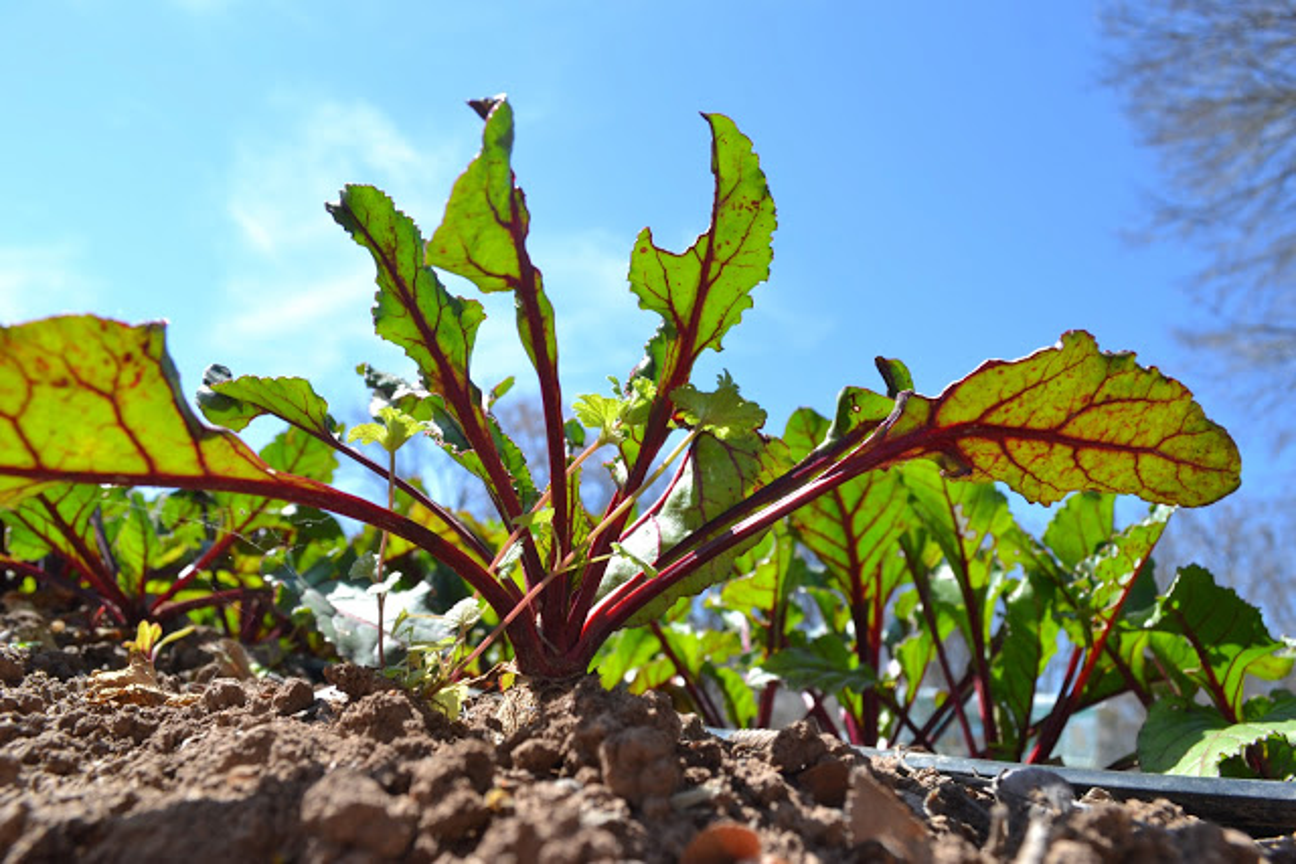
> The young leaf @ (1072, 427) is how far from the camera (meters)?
Around 0.320 m
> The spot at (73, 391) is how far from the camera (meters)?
Around 0.267 m
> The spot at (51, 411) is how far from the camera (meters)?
Around 0.268 m
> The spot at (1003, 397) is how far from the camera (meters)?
Around 0.317 m
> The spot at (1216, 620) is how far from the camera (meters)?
Around 0.424 m
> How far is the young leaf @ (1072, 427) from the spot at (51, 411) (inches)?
Around 10.0 in
